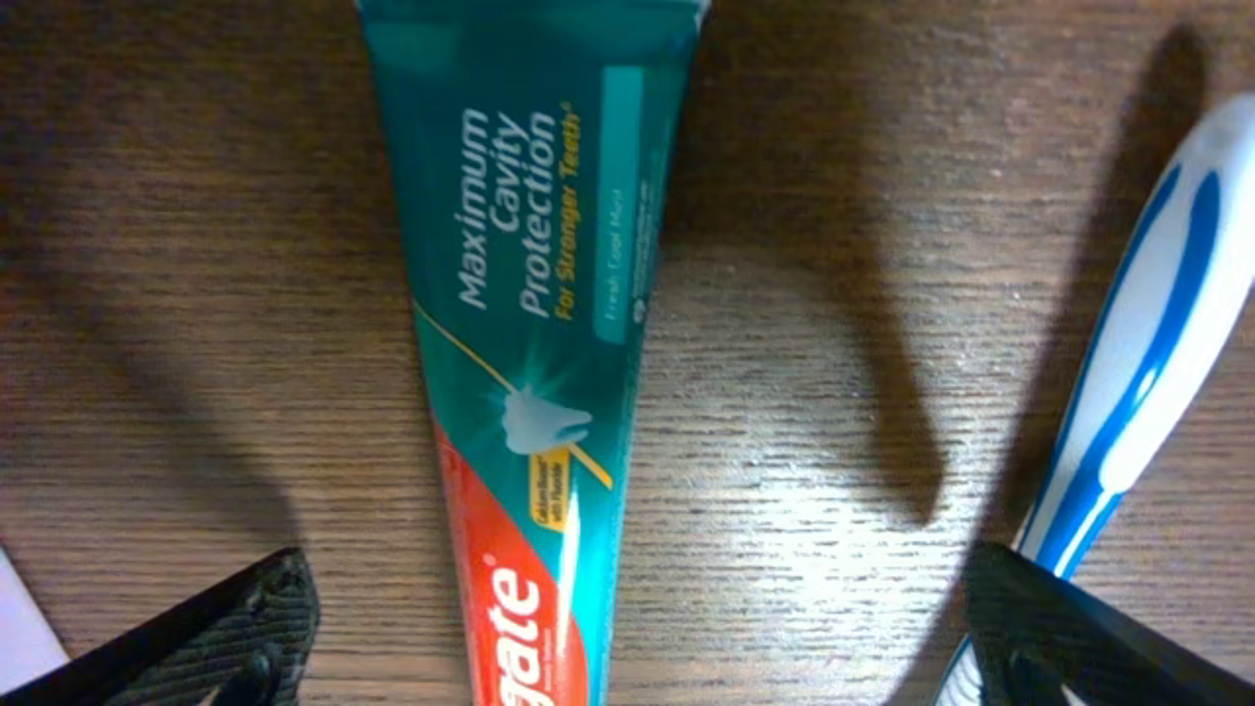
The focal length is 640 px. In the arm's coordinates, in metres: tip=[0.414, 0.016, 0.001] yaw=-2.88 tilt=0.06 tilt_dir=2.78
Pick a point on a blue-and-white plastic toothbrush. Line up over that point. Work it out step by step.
Blue-and-white plastic toothbrush: at (1148, 353)
Spot straight below the gripper: (620, 584)
Offset right in the picture ≈ 0.065 m
Offset up in the picture ≈ 0.038 m
Picture right, in the arm's axes = (cos(yaw), sin(yaw)) = (cos(-2.88), sin(-2.88)) = (-0.966, -0.259)
Picture up, in the arm's axes = (-sin(yaw), cos(yaw)) = (0.259, -0.966)
Move = offset right × picture right + offset up × picture up = 0.065 × (-0.966, -0.259) + 0.038 × (0.259, -0.966) = (-0.053, -0.054) m
Goal = tip + move = (0.414, 0.016) + (-0.053, -0.054) = (0.361, -0.038) m
Distance to move = √((-0.053)² + (-0.054)²) = 0.076 m
Lined up before moving (within 0.02 m)? 0.076 ≥ 0.02, so no
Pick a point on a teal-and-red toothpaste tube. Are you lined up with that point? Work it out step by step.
Teal-and-red toothpaste tube: at (530, 334)
Spot straight below the gripper: (620, 584)
Offset right in the picture ≈ -0.010 m
Offset up in the picture ≈ 0.045 m
Picture right, in the arm's axes = (cos(yaw), sin(yaw)) = (cos(-2.88), sin(-2.88)) = (-0.966, -0.259)
Picture up, in the arm's axes = (-sin(yaw), cos(yaw)) = (0.259, -0.966)
Move = offset right × picture right + offset up × picture up = -0.010 × (-0.966, -0.259) + 0.045 × (0.259, -0.966) = (0.021, -0.041) m
Goal = tip + move = (0.414, 0.016) + (0.021, -0.041) = (0.435, -0.025) m
Distance to move = √(0.021² + (-0.041)²) = 0.046 m
Lined up (within 0.02 m)? 0.046 ≥ 0.02, so no
